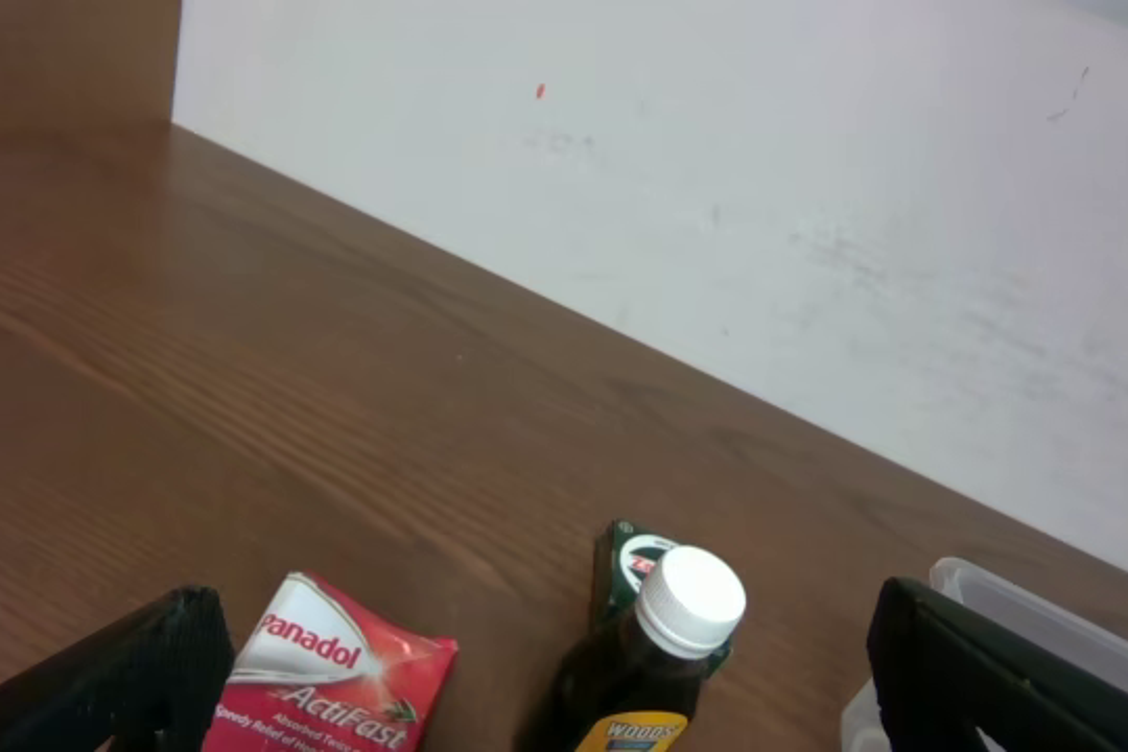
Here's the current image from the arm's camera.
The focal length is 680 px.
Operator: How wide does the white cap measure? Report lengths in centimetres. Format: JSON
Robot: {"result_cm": 2.9}
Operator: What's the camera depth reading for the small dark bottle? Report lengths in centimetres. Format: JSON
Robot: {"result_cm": 21.7}
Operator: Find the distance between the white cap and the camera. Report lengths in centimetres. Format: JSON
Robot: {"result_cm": 20.4}
